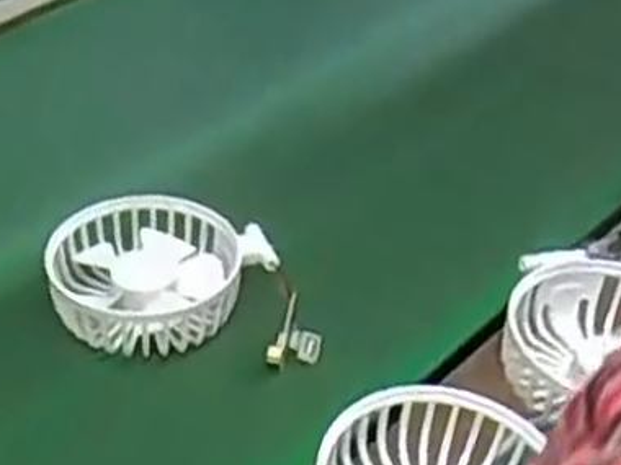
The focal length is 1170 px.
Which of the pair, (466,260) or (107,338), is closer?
(107,338)

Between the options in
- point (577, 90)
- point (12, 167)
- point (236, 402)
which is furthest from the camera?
point (577, 90)

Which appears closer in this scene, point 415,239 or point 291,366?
point 291,366

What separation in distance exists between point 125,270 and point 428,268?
0.237 m

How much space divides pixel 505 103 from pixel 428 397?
1.172 ft

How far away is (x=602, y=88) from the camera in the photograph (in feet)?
2.589

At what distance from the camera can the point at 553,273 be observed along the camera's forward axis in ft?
1.727

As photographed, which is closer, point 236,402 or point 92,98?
point 236,402

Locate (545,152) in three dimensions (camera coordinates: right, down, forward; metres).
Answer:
(0.146, -0.050, 0.767)

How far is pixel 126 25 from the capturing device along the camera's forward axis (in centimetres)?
76.0

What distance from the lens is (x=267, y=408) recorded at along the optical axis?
1.681 ft

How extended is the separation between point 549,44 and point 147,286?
1.231 ft

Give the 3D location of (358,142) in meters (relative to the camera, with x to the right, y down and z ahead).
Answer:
(0.029, -0.054, 0.721)

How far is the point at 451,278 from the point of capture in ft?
2.352

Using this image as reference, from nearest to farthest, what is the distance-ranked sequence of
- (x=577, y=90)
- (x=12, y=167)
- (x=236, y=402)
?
(x=236, y=402)
(x=12, y=167)
(x=577, y=90)

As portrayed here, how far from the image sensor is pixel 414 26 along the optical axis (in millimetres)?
759

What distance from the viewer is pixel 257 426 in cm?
50.5

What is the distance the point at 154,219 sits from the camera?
1.872 ft

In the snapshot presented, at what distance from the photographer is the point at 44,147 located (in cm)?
72.4

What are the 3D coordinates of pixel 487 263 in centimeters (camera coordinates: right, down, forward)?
(10.6, 1.9, 72.8)

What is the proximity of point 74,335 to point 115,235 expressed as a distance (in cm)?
6.9

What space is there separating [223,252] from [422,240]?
19.8 cm

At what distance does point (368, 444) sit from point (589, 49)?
419mm
